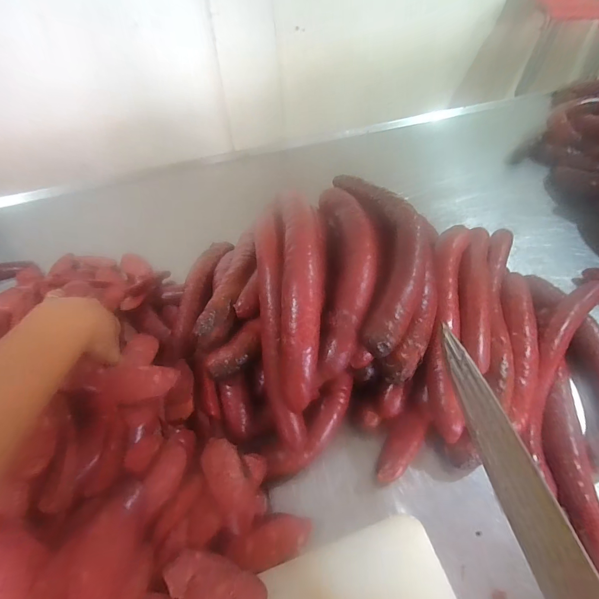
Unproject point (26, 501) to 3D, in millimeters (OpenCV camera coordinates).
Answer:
(-213, 158, 259)

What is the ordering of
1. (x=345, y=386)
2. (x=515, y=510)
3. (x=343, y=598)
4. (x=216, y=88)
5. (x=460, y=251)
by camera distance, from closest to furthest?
(x=515, y=510) → (x=343, y=598) → (x=345, y=386) → (x=460, y=251) → (x=216, y=88)

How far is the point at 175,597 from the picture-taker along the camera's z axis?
0.928ft

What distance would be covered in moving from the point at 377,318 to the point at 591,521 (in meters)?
0.293

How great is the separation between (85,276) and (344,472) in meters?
0.488

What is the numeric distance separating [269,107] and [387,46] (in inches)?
36.03

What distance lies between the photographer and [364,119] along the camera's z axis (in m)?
2.387

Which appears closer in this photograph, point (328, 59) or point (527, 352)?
point (527, 352)

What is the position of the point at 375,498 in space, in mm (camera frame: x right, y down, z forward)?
(84, 220, 365)

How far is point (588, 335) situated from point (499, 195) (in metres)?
0.373

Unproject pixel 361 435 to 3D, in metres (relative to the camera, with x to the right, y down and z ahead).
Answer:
(0.078, 0.170, 0.413)

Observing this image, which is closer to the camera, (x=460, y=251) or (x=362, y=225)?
(x=362, y=225)

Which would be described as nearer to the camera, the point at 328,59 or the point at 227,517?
the point at 227,517

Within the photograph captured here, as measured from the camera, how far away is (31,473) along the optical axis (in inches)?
10.33

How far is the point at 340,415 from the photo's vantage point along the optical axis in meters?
0.385

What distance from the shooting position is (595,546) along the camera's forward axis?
318 millimetres

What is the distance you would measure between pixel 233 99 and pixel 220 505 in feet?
7.245

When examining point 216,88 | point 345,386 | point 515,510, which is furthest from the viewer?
point 216,88

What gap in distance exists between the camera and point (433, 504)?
1.189ft

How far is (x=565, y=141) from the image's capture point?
75.2 cm

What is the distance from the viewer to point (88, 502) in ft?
0.923

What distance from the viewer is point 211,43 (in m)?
1.754

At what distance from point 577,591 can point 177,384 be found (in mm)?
375
